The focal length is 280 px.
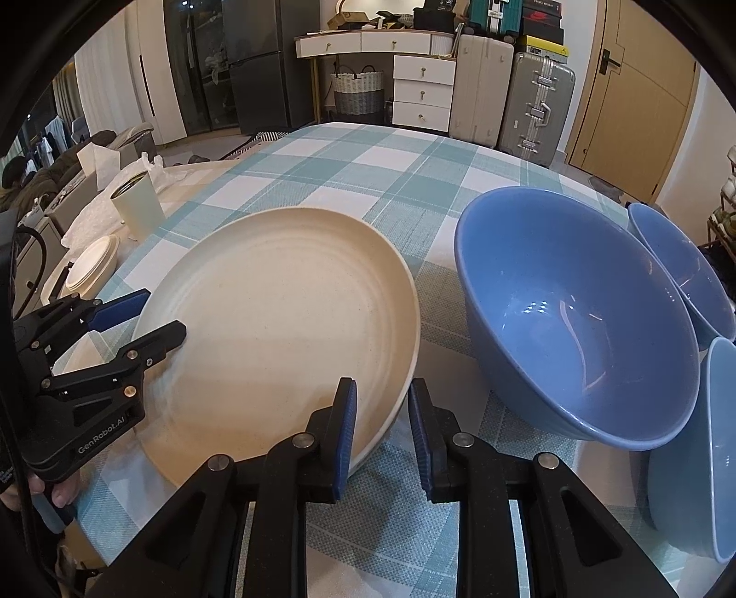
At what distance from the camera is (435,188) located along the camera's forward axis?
1.086 ft

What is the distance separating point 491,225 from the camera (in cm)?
16.3

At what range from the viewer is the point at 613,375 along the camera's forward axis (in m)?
0.16

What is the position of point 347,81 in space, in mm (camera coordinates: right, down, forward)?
(-224, -1599, 1399)

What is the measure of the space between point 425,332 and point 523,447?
110 millimetres

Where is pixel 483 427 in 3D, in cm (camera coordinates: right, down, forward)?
(6.7, 7.2, 16.7)

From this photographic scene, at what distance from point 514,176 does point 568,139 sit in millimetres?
2168

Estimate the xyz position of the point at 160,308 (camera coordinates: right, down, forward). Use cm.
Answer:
(-16.6, -0.7, 16.4)

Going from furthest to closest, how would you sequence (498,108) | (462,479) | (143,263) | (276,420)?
(498,108)
(143,263)
(276,420)
(462,479)

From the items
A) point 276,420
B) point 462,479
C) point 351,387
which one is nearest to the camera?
point 462,479

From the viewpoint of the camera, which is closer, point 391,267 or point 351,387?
point 351,387

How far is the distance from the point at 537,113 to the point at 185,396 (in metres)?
1.97

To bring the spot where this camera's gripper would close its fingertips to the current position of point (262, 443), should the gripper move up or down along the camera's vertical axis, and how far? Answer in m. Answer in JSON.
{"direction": "down", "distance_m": 0.032}

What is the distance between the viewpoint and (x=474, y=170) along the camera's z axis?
0.37 meters

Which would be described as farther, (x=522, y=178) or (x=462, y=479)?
(x=522, y=178)

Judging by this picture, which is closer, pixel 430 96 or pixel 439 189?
pixel 439 189

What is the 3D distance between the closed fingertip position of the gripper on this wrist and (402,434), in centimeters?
5.3

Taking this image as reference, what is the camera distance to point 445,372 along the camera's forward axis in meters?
0.19

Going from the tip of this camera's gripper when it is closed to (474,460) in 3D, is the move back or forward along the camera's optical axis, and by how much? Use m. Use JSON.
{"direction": "back", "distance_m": 0.065}

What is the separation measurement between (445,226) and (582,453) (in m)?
0.25

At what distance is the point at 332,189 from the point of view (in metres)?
0.32

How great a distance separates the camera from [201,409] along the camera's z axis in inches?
5.72

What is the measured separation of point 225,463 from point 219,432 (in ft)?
0.32

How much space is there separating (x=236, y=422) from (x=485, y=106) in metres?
1.93

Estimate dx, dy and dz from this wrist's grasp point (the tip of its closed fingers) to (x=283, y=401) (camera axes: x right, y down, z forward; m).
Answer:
(-0.058, 0.012, 0.023)

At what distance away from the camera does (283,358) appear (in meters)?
0.17

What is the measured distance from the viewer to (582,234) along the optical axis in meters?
0.17
